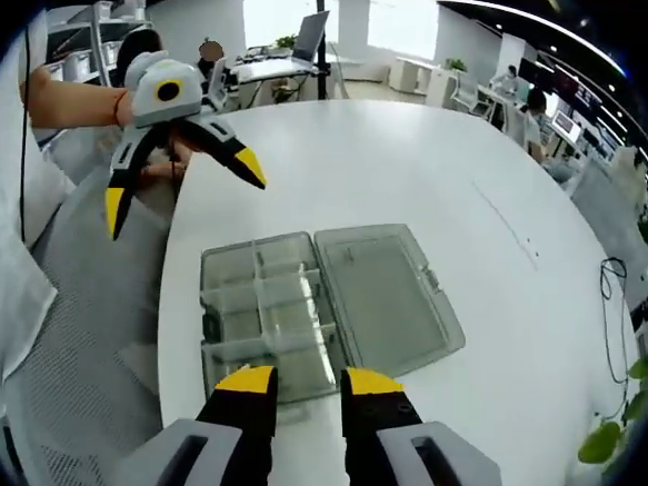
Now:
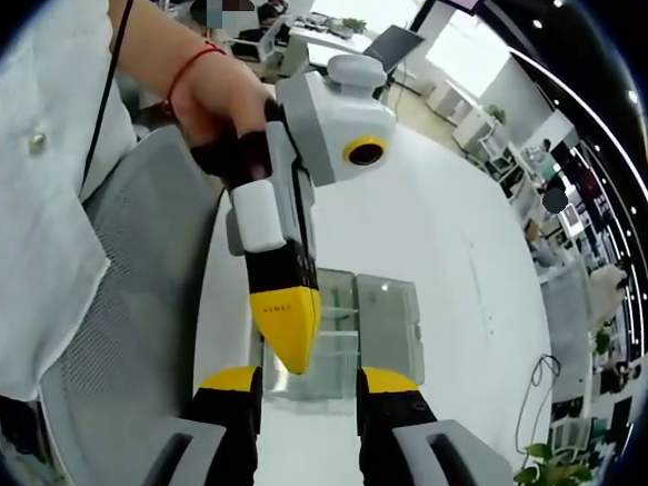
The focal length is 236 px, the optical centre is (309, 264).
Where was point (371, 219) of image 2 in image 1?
[336, 184]
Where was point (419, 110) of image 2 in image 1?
[384, 95]
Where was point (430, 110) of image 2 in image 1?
[395, 91]
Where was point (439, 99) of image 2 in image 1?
[399, 77]
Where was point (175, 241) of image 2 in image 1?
[127, 269]
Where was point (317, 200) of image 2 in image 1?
[269, 188]
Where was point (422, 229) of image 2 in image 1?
[404, 174]
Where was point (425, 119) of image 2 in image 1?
[394, 101]
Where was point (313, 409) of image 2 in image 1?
[311, 423]
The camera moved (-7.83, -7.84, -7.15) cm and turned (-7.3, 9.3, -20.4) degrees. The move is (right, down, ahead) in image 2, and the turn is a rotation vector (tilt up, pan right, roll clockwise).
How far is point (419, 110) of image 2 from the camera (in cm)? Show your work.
In image 1: (384, 95)
Lens distortion: too large to triangulate
Depth ≈ 310.5 cm
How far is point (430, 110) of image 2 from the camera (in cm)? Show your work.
In image 1: (395, 91)
Lens distortion: too large to triangulate
Depth ≈ 341.2 cm
